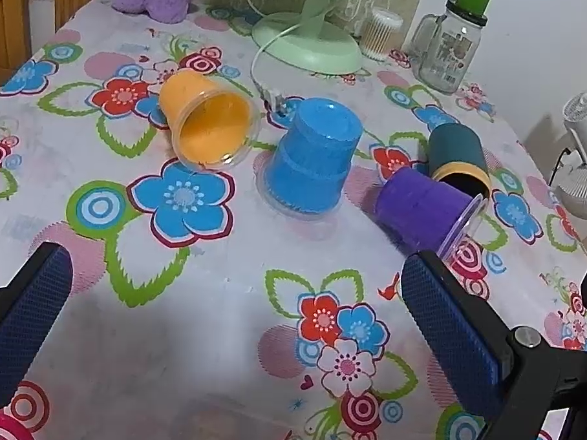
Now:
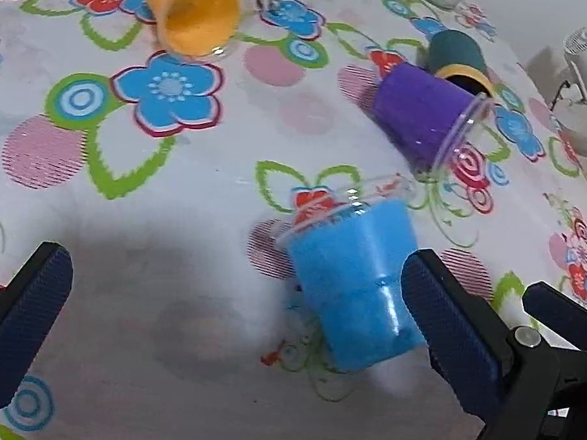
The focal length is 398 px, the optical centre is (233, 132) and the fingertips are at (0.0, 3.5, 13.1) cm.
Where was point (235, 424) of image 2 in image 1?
out of view
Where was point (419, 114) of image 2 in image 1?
[418, 220]
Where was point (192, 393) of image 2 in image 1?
out of view
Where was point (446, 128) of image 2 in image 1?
[444, 232]
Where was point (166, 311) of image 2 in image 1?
[182, 409]
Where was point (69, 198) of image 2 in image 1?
[92, 304]
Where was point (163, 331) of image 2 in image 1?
[180, 427]
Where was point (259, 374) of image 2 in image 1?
out of view
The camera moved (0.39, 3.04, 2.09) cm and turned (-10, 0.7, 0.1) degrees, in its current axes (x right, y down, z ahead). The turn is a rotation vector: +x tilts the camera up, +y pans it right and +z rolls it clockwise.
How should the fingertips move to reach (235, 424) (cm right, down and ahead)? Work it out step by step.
Same point in image 1: out of view, so can't triangulate
Estimated depth: about 14.9 cm
Right of the camera: about 0.1 cm
Down from the camera: about 13.6 cm
From the fingertips = (right, down, depth) - fingertips = (0.1, 13.6, 14.9) - (0.0, 3.5, 13.1) = (0.1, 10.1, 1.8) cm
Between the fingers? no
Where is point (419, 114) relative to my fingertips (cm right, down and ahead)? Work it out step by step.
Same point in image 1: (418, 220)
Lens distortion: too large to triangulate
Estimated depth: about 26.3 cm
Right of the camera: about 13.3 cm
Down from the camera: about -1.3 cm
From the fingertips = (right, down, depth) - fingertips = (13.3, -1.3, 26.3) - (0.0, 3.5, 13.1) = (13.3, -4.8, 13.2) cm
Between the fingers? no
